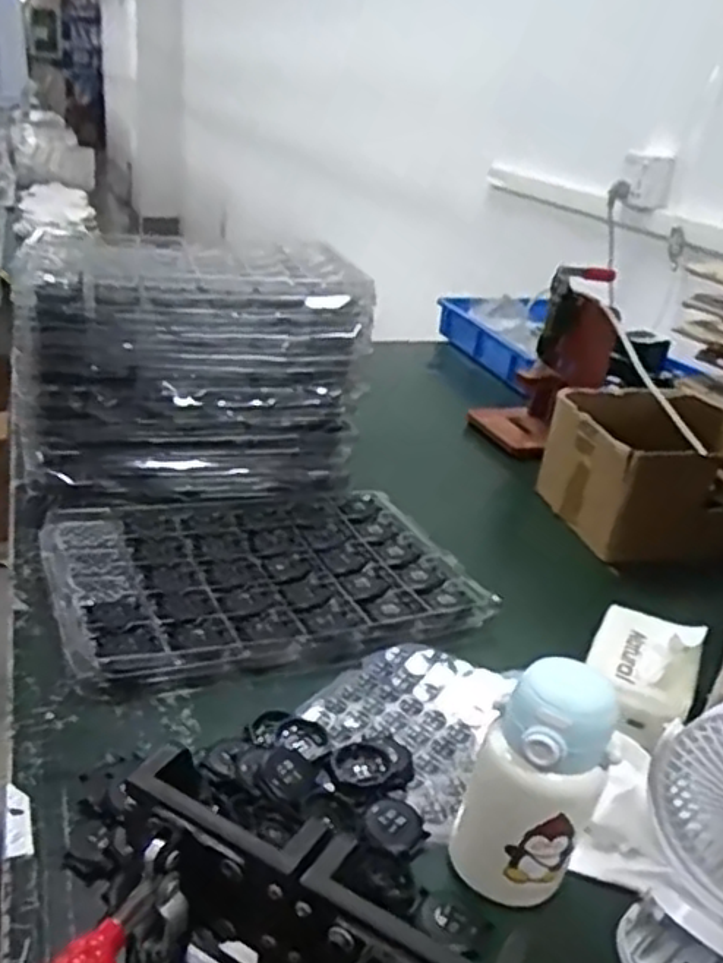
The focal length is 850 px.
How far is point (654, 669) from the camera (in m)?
0.757
